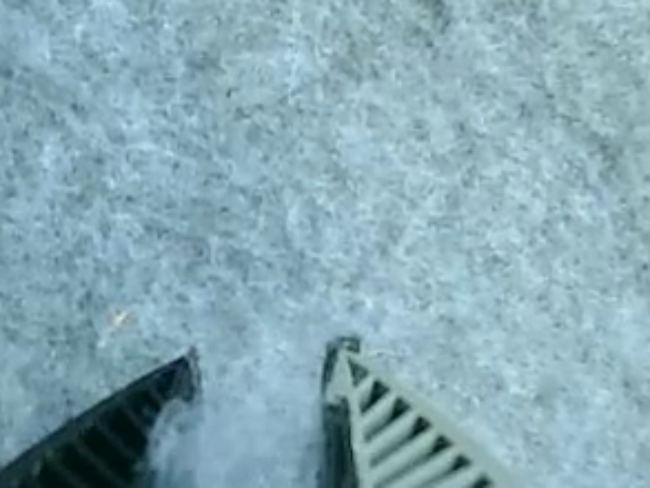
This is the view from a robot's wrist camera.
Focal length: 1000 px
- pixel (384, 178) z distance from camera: 15 cm
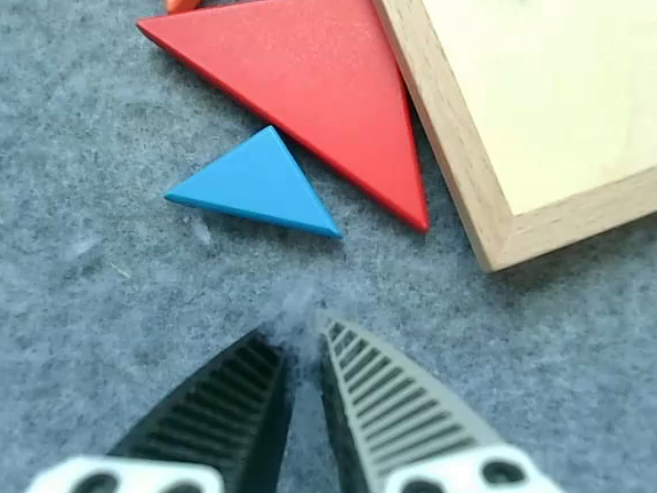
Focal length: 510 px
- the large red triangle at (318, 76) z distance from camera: 13 cm
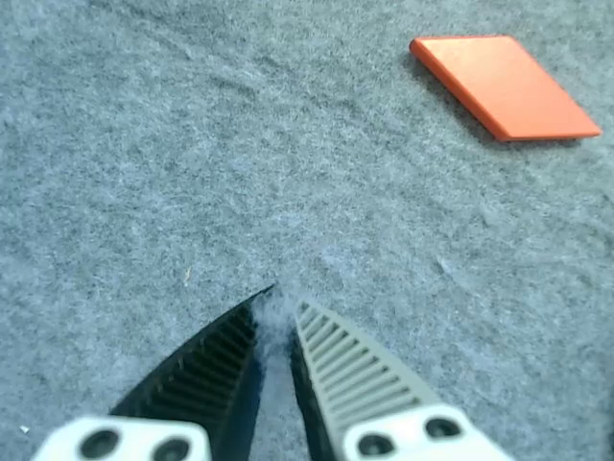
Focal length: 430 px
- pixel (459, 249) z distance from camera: 16 cm
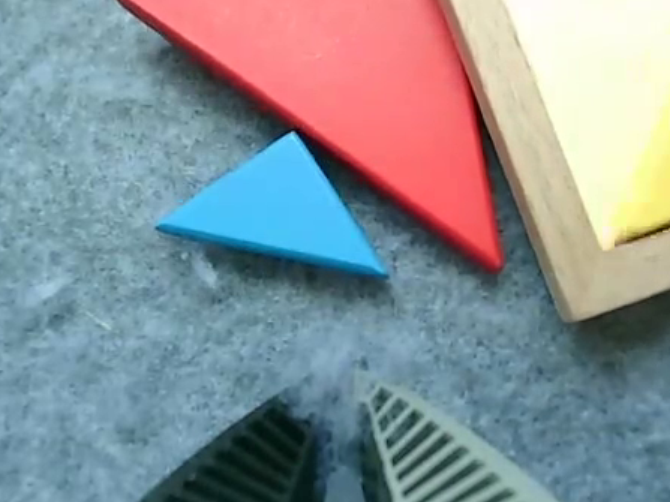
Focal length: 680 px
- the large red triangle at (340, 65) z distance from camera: 14 cm
